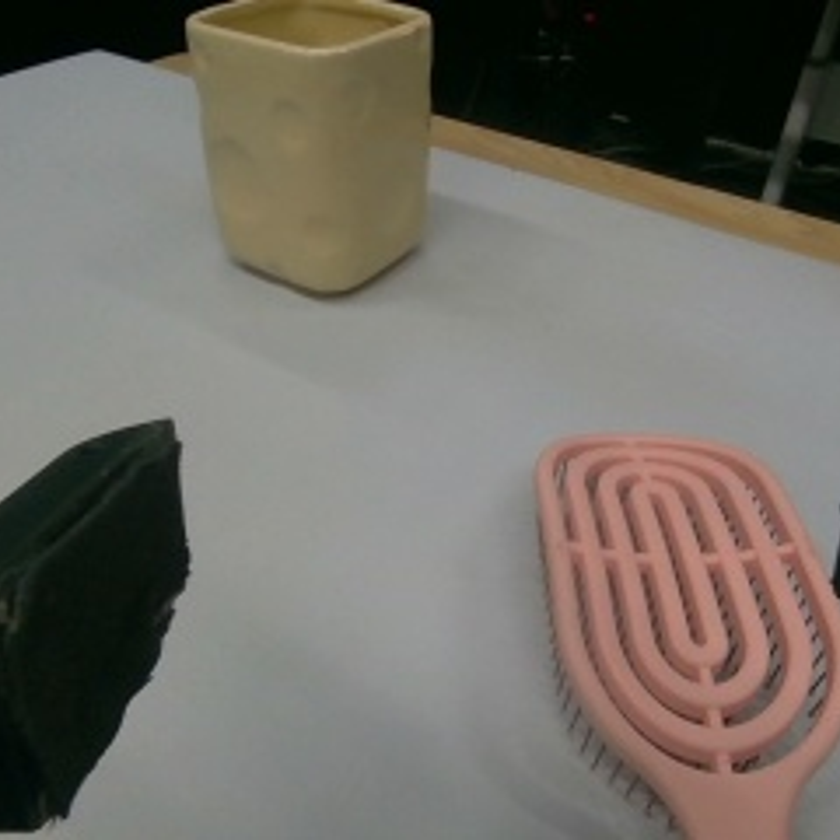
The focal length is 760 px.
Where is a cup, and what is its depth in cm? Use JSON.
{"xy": [306, 64], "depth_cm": 28.1}
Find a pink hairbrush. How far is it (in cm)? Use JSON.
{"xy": [698, 621], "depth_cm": 19.2}
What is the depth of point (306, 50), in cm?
27.9
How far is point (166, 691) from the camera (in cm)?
20.7
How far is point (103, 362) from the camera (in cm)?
31.6
